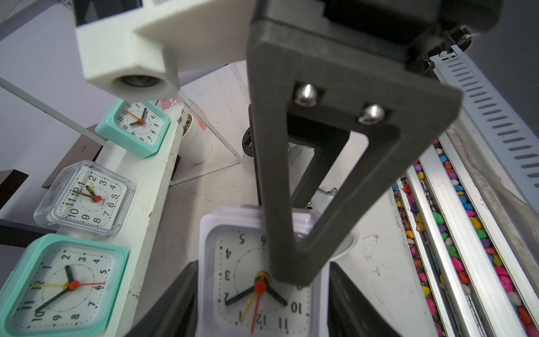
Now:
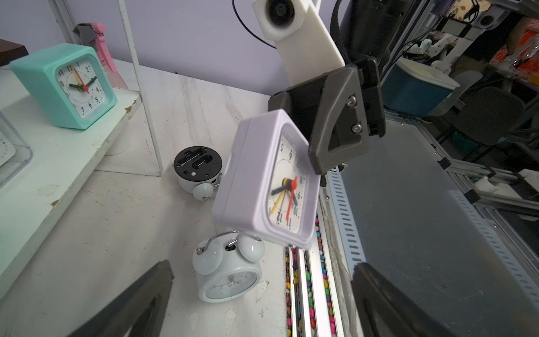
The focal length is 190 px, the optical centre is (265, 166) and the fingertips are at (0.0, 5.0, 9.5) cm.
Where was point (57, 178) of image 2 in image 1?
[149, 196]
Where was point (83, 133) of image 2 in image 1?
[157, 155]
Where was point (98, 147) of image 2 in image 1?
[166, 162]
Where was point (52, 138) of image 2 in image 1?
[143, 168]
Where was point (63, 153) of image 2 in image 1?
[150, 176]
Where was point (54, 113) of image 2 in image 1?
[135, 150]
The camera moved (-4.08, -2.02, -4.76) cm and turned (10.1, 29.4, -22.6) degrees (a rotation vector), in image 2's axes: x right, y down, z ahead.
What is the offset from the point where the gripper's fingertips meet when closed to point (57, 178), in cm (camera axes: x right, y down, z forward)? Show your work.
In image 1: (149, 196)
Lens distortion: small
Corrected for the turn = (149, 196) rotated by (-10.1, -29.4, 22.6) degrees = (-99, 152)
Parallax in x = -99 − 57 = -156 px
Pixels from centre = -99 − 265 = -364 px
Depth = (focal length × move right − pixels from centre × move ahead) ÷ parallax = (190 × (-4.08) − (-364) × (-4.76)) ÷ (-156) = (-775.2 − 1732.64) ÷ (-156) = -2507.84 ÷ (-156) = 16.1 cm
Right of the camera = (x − centre x) × depth ÷ focal length = (57 − 265) × 16.1 ÷ 190 = -17.6 cm
Down from the camera = (y − centre y) × depth ÷ focal length = (178 − 166) × 16.1 ÷ 190 = 1.0 cm
From the fingertips = (right, down, depth) − fingertips = (-17.6, 1.0, 16.1) − (0.0, 5.0, 9.5) = (-17.6, -4.0, 6.6) cm
Between the fingers? no
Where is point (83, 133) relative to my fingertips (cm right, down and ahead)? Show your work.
In image 1: (157, 155)
Lens distortion: small
Corrected for the turn = (157, 155) rotated by (-10.1, -29.4, 22.6) degrees = (-23, 99)
Parallax in x = -23 − 83 = -106 px
Pixels from centre = -23 − 265 = -288 px
Depth = (focal length × move right − pixels from centre × move ahead) ÷ parallax = (190 × (-4.08) − (-288) × (-4.76)) ÷ (-106) = (-775.2 − 1370.88) ÷ (-106) = -2146.08 ÷ (-106) = 20.2 cm
Right of the camera ≈ -19.4 cm
Down from the camera ≈ -3.3 cm
From the fingertips = (right, down, depth) − fingertips = (-19.4, -3.3, 20.2) − (0.0, 5.0, 9.5) = (-19.4, -8.3, 10.7) cm
Between the fingers? no
